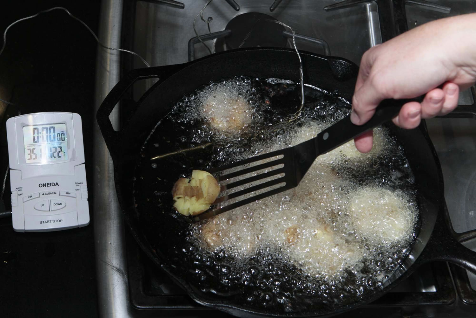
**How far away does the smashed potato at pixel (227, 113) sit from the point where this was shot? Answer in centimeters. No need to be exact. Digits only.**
55

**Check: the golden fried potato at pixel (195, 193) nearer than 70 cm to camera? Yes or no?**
Yes

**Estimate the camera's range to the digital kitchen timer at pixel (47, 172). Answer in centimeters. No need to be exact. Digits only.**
52

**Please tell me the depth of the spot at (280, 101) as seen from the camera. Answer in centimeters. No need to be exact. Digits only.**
57

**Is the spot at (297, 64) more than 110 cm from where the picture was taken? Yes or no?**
No

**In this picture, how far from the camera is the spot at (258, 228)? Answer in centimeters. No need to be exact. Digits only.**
51

